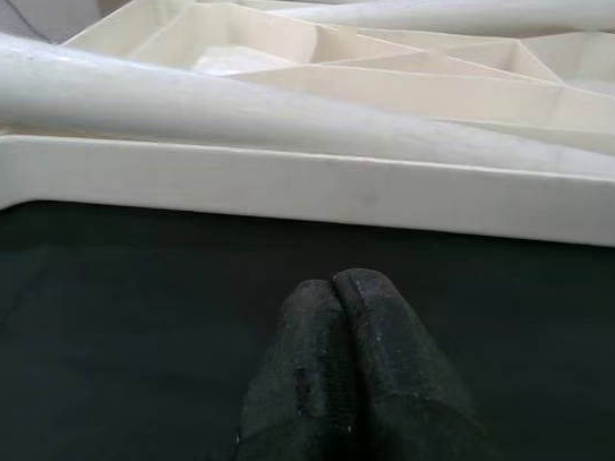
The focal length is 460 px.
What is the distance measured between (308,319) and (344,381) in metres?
0.012

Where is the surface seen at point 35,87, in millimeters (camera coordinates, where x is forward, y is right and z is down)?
(175, -103, -54)

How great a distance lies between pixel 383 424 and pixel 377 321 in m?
0.017

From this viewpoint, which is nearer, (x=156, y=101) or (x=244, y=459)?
(x=244, y=459)

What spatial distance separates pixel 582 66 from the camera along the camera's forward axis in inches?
15.12

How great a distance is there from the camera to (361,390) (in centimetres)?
6.1

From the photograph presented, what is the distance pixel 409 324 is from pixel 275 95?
4.18 inches

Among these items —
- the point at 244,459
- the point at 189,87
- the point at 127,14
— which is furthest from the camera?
the point at 127,14

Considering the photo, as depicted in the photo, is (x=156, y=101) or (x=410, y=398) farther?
(x=156, y=101)

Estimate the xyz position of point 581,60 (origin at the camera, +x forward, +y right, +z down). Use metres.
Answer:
(0.383, 0.226, -0.140)

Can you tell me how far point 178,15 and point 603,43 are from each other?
0.335 meters

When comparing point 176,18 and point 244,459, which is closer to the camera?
point 244,459

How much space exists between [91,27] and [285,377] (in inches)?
11.66

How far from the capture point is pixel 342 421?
55 millimetres

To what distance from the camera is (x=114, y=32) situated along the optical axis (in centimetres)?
28.6

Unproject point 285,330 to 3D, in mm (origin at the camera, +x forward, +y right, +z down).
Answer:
(70, -3, 15)

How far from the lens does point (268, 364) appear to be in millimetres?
67

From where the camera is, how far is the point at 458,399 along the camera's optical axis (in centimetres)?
5.8

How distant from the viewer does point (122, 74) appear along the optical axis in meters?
0.178

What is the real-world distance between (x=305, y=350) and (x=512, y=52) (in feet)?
1.123

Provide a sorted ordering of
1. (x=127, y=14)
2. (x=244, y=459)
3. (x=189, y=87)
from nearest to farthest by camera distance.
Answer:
(x=244, y=459) → (x=189, y=87) → (x=127, y=14)

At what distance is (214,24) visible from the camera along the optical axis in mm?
361

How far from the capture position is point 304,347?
0.065 meters
